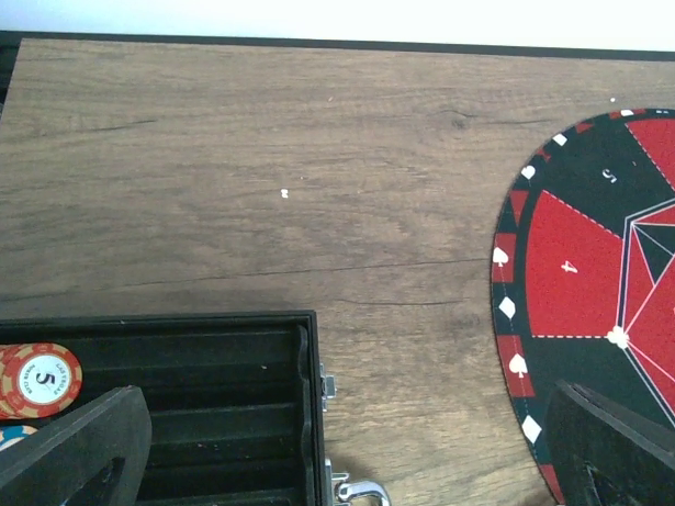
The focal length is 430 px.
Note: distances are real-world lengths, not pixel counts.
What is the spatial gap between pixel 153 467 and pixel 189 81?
0.303 m

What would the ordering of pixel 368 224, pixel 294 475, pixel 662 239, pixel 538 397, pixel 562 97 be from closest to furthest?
pixel 294 475, pixel 538 397, pixel 368 224, pixel 662 239, pixel 562 97

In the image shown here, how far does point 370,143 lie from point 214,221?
0.148m

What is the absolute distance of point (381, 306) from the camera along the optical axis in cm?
30.7

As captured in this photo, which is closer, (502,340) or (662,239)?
(502,340)

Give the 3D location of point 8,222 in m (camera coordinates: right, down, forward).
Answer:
(-0.229, -0.021, 0.300)

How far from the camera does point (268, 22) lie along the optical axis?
41.9cm

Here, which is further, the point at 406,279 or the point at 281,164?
the point at 281,164

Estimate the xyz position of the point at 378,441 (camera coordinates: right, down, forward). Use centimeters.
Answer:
(2.6, 11.8, 26.8)

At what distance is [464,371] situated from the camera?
294 millimetres

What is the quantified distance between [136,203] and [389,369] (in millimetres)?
218

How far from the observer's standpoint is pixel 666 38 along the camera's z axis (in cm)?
49.5

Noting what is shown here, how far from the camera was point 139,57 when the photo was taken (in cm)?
38.0

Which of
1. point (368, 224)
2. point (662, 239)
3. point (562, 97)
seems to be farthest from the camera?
point (562, 97)

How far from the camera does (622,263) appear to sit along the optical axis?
1.137 feet

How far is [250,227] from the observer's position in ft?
1.056

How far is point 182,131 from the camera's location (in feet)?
1.155

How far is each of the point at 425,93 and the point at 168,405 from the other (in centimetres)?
33.8

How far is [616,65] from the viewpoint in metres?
0.461

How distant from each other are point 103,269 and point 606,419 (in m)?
0.303

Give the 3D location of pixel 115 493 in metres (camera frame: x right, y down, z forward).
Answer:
(-0.043, 0.046, 0.082)

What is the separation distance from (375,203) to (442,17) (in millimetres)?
236

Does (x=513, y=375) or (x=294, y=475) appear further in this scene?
(x=513, y=375)
